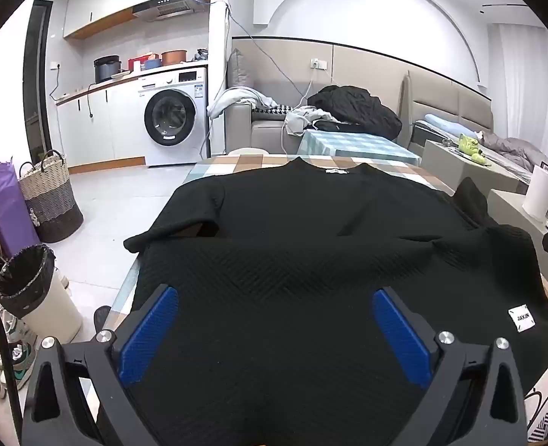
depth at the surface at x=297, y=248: 0.33m
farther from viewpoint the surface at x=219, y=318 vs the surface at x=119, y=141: the surface at x=119, y=141
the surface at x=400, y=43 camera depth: 2.25m
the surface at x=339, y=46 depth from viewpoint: 2.40m
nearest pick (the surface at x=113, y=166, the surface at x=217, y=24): the surface at x=217, y=24
